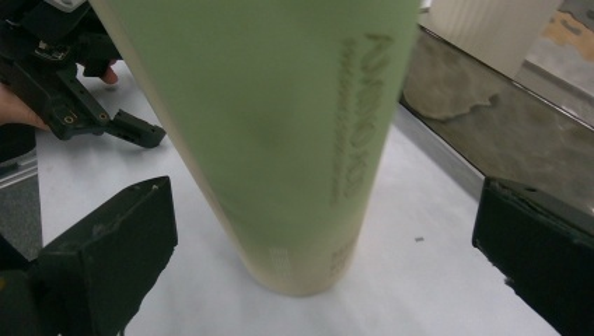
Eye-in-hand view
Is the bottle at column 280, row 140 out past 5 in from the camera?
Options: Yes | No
No
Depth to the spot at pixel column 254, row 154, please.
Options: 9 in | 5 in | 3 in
3 in
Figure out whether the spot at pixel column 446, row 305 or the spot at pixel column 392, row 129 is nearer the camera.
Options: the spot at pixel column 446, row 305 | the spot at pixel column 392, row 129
the spot at pixel column 446, row 305
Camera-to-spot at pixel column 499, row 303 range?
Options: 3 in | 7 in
7 in
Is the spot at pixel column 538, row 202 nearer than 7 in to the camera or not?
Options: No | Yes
Yes
